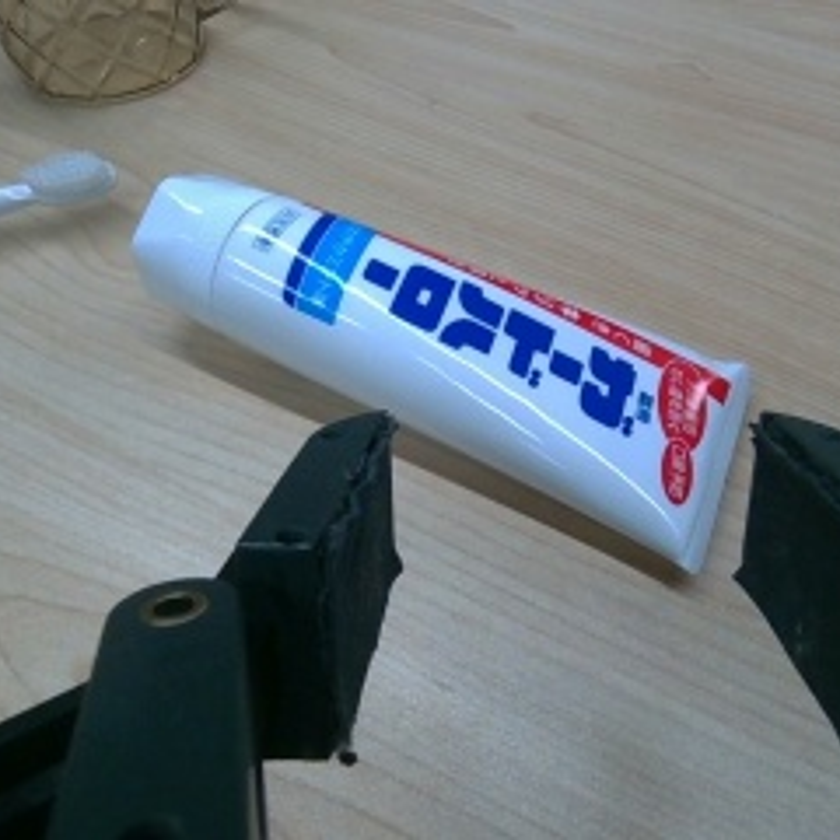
Sanity check: how long is the white toothpaste tube really?
(A) 3.2 centimetres
(B) 7.1 centimetres
(C) 33.6 centimetres
(D) 15.4 centimetres
D
How much jaw opening does the white toothpaste tube require?
(A) 4.0 centimetres
(B) 2.6 centimetres
A
